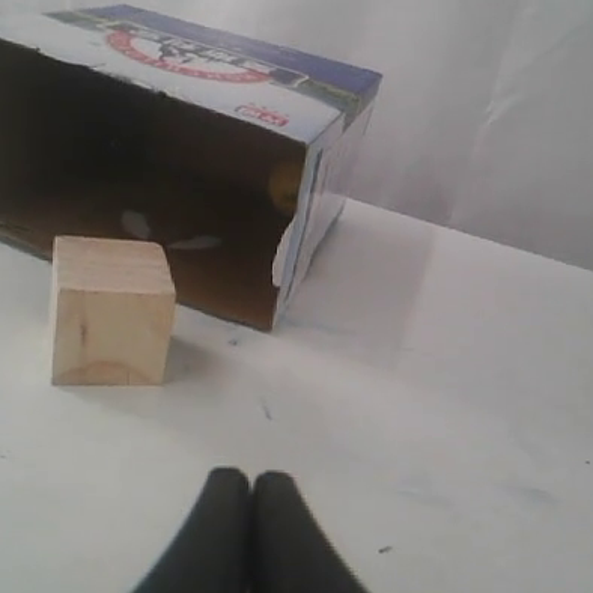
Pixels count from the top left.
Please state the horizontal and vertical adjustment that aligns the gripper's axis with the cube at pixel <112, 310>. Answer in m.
left 0.068 metres, down 0.051 metres
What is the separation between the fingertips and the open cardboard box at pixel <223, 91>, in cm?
38.7 centimetres
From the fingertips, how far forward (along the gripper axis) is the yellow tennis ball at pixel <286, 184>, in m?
0.330 metres
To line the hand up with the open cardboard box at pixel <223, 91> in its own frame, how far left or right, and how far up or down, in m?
left 0.012 metres, up 0.050 metres
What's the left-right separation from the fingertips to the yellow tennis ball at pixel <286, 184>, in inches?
right 1.0 inches
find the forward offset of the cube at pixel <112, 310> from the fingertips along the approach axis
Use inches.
10.2 inches
